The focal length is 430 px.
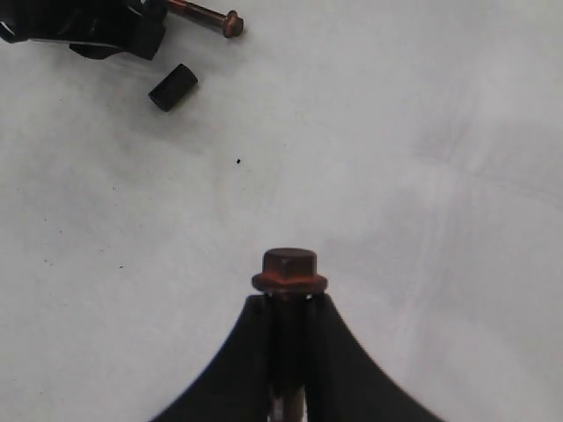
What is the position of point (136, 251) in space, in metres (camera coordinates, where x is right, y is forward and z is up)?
(-0.104, 0.303, -0.041)

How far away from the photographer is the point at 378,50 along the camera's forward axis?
33.7 centimetres

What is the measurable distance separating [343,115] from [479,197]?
11.5 centimetres

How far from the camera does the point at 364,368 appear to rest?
81 millimetres

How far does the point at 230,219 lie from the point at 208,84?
0.106 metres

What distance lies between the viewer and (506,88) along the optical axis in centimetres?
33.1

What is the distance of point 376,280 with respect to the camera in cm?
30.0

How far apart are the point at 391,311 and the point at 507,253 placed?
0.092 m

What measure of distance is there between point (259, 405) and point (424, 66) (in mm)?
315

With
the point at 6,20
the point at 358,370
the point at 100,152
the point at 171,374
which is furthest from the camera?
the point at 100,152

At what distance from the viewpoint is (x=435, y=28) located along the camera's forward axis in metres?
0.341

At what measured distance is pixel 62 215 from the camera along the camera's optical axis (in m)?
0.308

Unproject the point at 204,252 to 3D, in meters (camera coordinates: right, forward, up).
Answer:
(-0.057, 0.303, -0.042)

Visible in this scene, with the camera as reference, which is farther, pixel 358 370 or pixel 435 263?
pixel 435 263

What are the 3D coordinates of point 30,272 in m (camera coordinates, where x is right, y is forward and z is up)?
(-0.175, 0.299, -0.055)

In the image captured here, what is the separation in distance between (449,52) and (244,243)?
21.6 centimetres

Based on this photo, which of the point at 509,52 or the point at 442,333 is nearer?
the point at 442,333

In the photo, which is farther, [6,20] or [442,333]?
[442,333]

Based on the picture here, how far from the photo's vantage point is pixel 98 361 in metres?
0.288

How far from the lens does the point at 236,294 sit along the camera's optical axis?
297mm

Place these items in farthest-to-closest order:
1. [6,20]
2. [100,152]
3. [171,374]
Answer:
[100,152]
[171,374]
[6,20]

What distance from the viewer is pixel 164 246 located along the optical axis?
0.304 m
